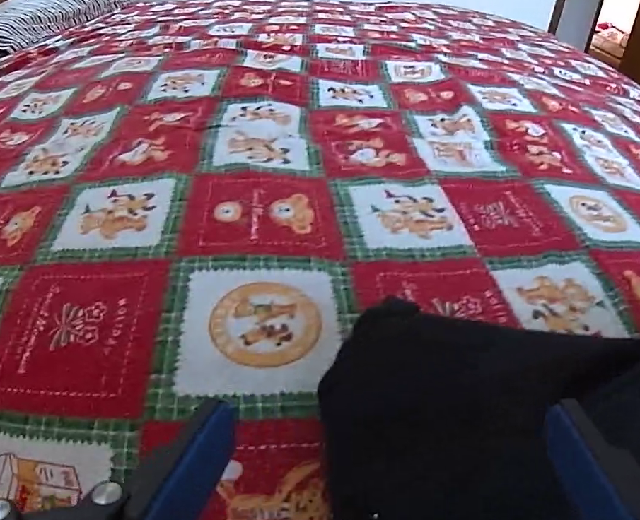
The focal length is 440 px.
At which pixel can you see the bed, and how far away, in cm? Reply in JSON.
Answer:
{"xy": [273, 201], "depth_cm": 27.9}

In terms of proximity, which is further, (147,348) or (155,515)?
(147,348)

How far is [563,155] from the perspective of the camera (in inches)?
15.18

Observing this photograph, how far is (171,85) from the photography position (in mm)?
448

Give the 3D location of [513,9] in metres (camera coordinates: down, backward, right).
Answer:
(-1.446, -1.972, 1.022)

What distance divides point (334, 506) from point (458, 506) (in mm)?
43

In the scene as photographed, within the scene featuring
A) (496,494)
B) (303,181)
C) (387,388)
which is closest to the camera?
(496,494)

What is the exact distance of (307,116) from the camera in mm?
404

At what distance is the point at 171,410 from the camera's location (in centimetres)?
16.0

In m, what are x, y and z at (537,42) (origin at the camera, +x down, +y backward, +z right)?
(-0.590, -0.934, 0.548)

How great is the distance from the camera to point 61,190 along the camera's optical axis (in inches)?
11.04

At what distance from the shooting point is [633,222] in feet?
0.972

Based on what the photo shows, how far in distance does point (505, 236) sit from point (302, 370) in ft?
0.572

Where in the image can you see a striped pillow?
[39, 17]

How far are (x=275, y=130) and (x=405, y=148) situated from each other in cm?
11.5

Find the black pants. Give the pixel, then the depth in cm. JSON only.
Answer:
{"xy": [471, 483], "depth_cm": 12.9}

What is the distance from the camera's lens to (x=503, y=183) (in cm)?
33.1

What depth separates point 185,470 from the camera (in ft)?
0.278

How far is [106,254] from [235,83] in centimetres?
29.6

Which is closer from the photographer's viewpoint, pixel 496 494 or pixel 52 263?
pixel 496 494
